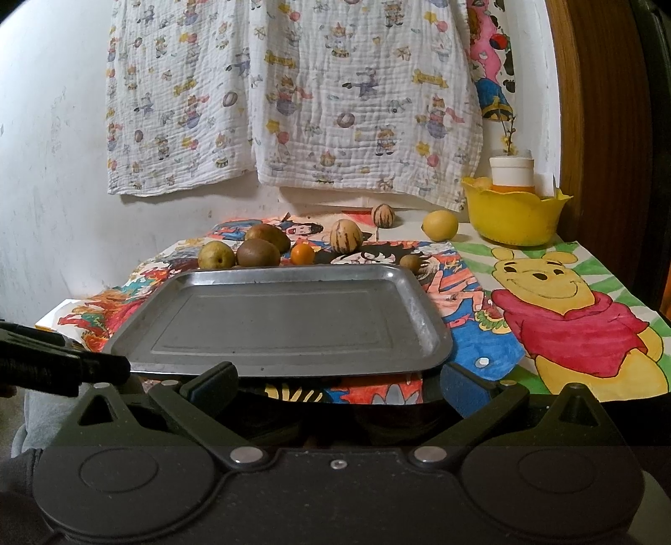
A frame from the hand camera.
Is the striped tan fruit seen at x=346, y=233 too wide for gripper fingers that max out at 3.8 inches? Answer yes or no.
No
Would a person carrying the dull grey metal tray seen at x=315, y=320 over to the yellow fruit seen at x=441, y=224 have to move it toward the right or the left side of the photo?
Right
With the yellow bowl seen at x=516, y=218 as the reference, is the striped tan fruit seen at x=346, y=233 to its left or right in the image?
Left
The yellow fruit seen at x=441, y=224 stays where it is. Does the dull grey metal tray seen at x=315, y=320 need to move up or down in the image to get there?
Up
